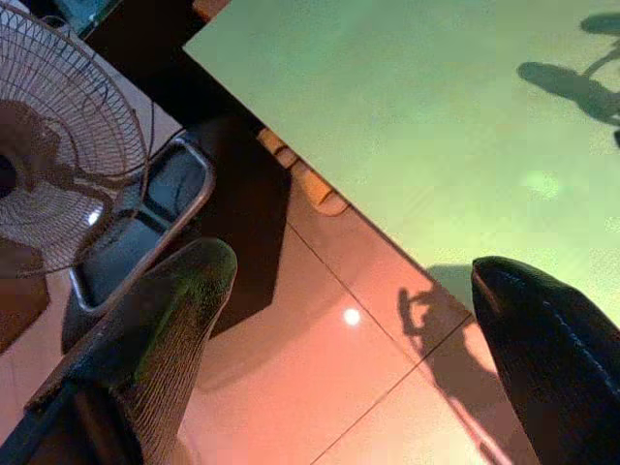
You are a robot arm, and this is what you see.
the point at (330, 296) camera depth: 90.1 cm
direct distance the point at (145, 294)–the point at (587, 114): 33.7 cm
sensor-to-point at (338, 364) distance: 84.6 cm
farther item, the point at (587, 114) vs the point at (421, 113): The point at (421, 113)
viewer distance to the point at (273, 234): 95.4 cm
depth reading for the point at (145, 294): 7.2 cm
